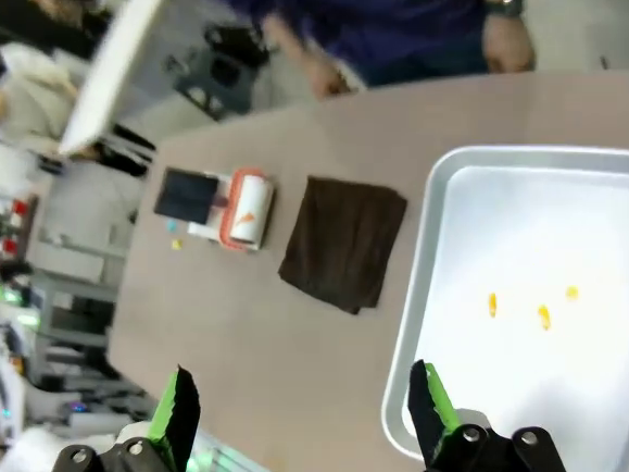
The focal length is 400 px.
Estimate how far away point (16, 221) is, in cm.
194.1
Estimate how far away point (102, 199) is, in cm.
359.9
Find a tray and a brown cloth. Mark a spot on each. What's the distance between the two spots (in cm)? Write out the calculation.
Tray: at (527, 225), depth: about 37.7 cm
Brown cloth: at (348, 222), depth: about 52.8 cm
Difference in the image plane: about 18.0 cm
Depth difference = 52.8 - 37.7 = 15.1 cm
Straight-line distance = sqrt(difference in the image plane^2 + depth difference^2) = sqrt(18.0^2 + 15.1^2) = 23.5 cm
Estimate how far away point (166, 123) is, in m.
2.886
